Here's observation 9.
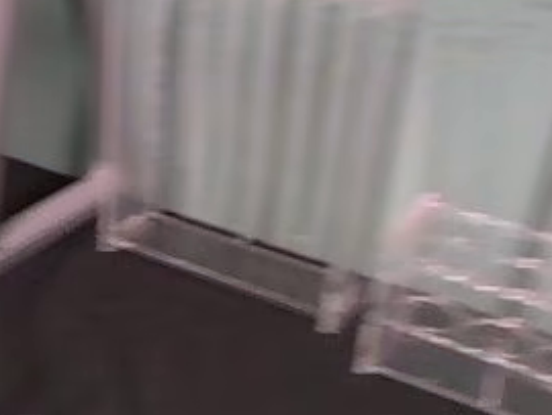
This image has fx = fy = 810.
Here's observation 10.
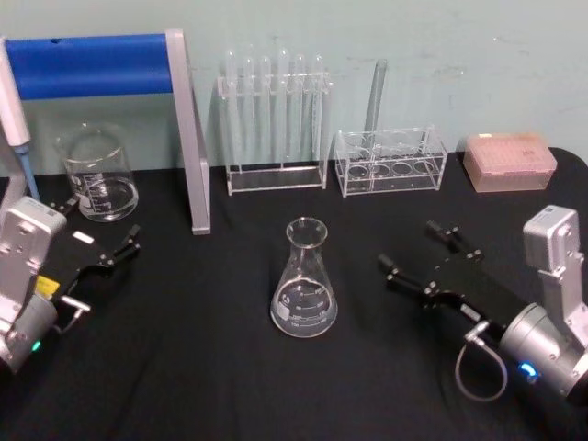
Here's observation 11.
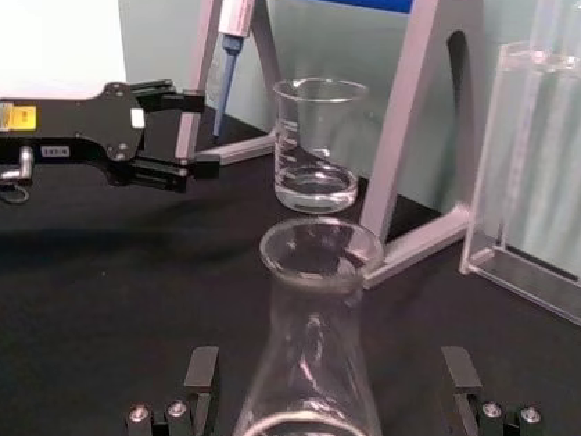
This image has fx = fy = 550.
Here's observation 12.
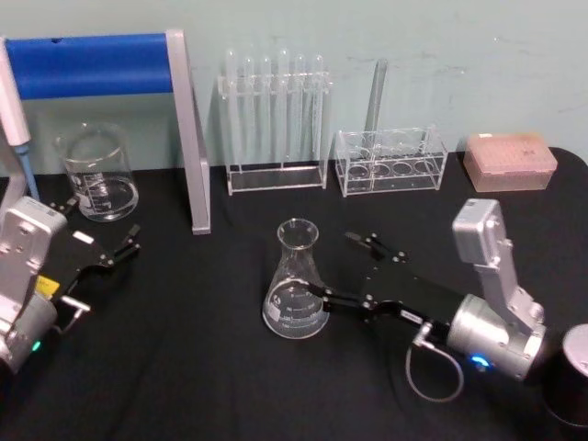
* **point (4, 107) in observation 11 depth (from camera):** 36.8 cm.
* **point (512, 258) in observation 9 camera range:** 45.6 cm.
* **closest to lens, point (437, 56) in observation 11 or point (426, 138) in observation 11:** Point (437, 56) in observation 11.
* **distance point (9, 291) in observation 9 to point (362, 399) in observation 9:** 20.1 cm.
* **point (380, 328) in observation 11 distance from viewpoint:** 39.0 cm.
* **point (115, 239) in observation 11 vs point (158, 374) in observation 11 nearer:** Point (158, 374) in observation 11.
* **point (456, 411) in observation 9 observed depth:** 39.8 cm.
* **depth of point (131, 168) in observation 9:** 49.7 cm.
